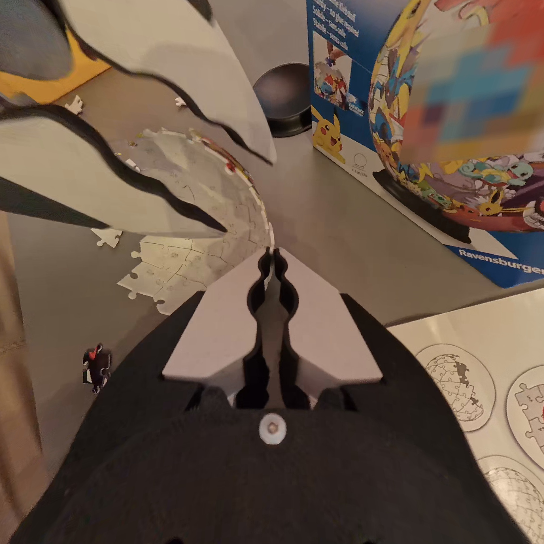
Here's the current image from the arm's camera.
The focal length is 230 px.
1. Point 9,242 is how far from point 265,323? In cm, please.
34.3
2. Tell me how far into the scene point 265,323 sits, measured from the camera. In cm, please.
18.5
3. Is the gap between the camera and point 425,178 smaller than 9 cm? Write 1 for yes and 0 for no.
0
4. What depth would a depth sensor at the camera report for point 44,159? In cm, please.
7.6
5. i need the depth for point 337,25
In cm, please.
12.0
